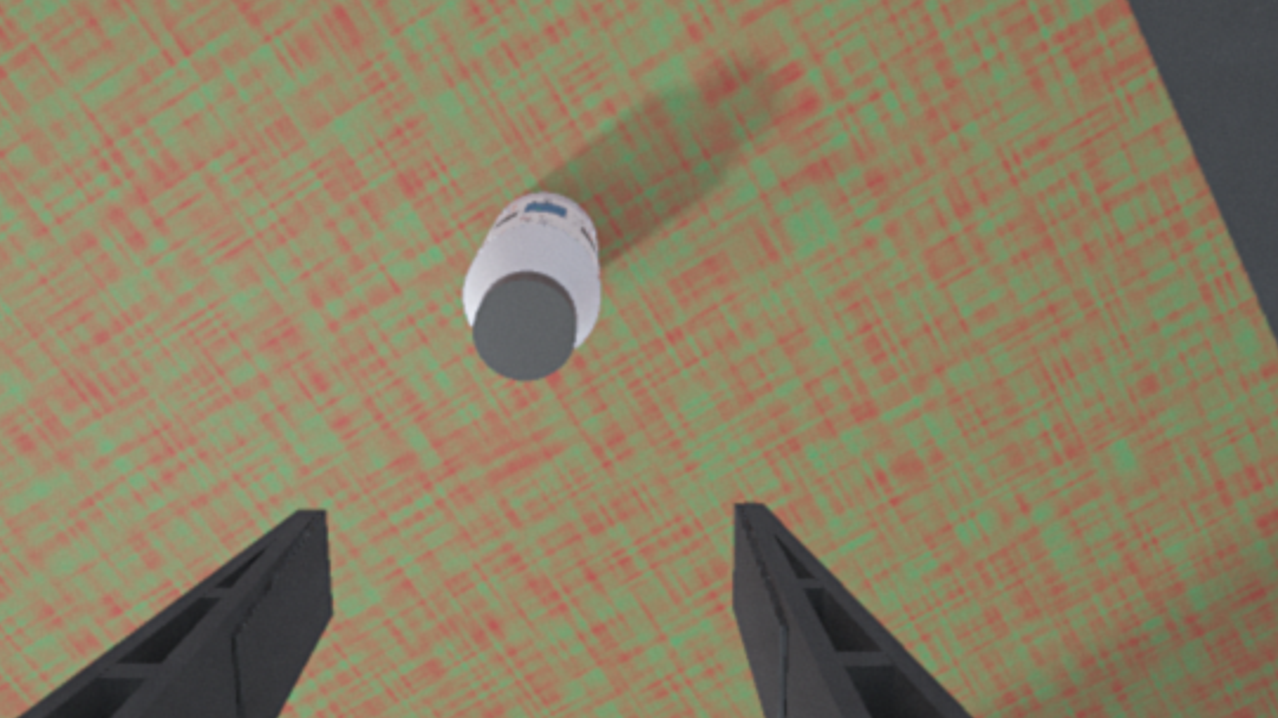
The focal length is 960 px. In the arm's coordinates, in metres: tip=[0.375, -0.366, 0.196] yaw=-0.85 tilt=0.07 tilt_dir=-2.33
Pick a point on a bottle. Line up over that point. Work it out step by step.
Bottle: pixel (532, 286)
Spot straight below the gripper: (557, 324)
Offset right in the image ≈ -0.006 m
Offset up in the image ≈ 0.011 m
Image right, in the arm's axes = (cos(yaw), sin(yaw)) = (cos(-0.85), sin(-0.85)) = (0.660, -0.751)
Image up, in the arm's axes = (-sin(yaw), cos(yaw)) = (0.751, 0.660)
Move = offset right × image right + offset up × image up = -0.006 × (0.660, -0.751) + 0.011 × (0.751, 0.660) = (0.004, 0.012) m
Target = tip + move = (0.375, -0.366) + (0.004, 0.012) = (0.379, -0.354) m
Length of the move = √(0.004² + 0.012²) = 0.013 m
Lined up before moving (within 0.02 m)? 0.013 < 0.02, so yes
